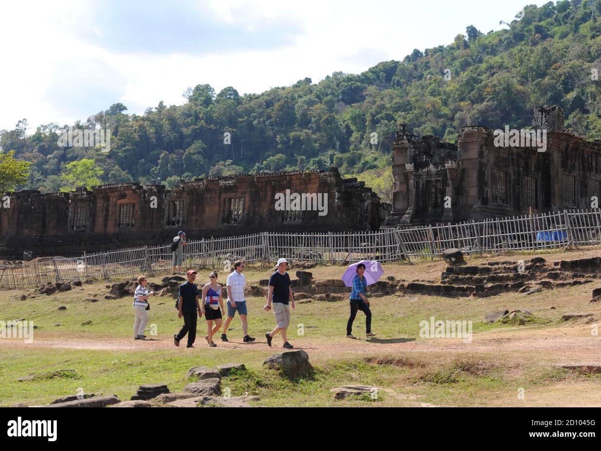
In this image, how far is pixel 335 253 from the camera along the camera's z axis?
26.9m

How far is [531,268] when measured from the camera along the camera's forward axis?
2031 centimetres

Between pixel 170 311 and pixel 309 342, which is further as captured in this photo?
pixel 170 311

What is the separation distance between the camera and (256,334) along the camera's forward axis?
57.9 feet

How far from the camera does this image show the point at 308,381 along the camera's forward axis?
11312 millimetres

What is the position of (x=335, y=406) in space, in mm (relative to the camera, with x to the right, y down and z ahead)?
(425, 2213, 9742)

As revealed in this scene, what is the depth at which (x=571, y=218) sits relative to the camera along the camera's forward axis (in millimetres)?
24039

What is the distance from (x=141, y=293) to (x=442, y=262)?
33.3 feet

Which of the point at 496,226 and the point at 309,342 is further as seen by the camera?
the point at 496,226

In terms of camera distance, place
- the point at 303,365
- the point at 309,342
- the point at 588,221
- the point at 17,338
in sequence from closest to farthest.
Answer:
1. the point at 303,365
2. the point at 309,342
3. the point at 17,338
4. the point at 588,221

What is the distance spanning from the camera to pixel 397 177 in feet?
112

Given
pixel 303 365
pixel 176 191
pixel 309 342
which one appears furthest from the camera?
pixel 176 191

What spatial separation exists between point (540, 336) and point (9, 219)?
36739 millimetres

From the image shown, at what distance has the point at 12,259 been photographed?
42733mm

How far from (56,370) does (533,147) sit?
25.2 metres

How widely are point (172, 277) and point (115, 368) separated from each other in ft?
41.1

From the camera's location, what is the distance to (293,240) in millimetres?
28969

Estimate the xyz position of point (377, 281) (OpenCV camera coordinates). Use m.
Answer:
(2.08, 1.52, 21.54)

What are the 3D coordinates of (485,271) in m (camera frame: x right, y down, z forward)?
(4.86, 1.21, 20.98)

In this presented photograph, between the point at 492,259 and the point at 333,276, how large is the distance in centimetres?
471

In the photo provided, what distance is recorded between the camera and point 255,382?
1100 cm

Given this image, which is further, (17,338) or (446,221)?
(446,221)

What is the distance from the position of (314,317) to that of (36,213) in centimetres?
2861
